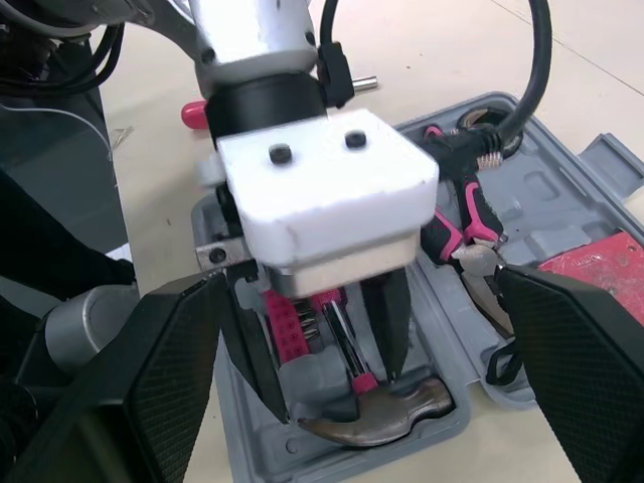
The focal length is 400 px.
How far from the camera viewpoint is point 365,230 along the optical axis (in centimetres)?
9.3

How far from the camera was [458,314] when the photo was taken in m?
0.213

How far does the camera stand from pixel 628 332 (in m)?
0.063

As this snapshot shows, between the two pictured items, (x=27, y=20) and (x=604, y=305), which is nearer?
(x=604, y=305)

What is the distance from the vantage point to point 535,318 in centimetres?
8.3

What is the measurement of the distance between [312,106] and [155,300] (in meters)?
0.101

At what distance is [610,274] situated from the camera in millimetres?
205

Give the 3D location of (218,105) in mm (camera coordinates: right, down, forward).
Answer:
(-40, -53, 152)

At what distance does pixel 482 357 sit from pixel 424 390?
1.36 inches

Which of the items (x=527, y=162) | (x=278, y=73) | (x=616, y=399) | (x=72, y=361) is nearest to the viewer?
(x=616, y=399)

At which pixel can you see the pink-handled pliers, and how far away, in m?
(476, 221), 0.234 m

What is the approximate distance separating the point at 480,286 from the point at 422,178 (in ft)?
0.483

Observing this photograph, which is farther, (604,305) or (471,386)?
(471,386)

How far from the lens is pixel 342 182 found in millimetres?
93

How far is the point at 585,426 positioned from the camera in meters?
0.068

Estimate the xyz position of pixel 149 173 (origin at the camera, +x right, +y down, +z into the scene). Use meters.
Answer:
(-0.153, -0.060, 0.345)

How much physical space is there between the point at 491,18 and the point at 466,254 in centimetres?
28.0

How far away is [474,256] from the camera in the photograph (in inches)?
8.98
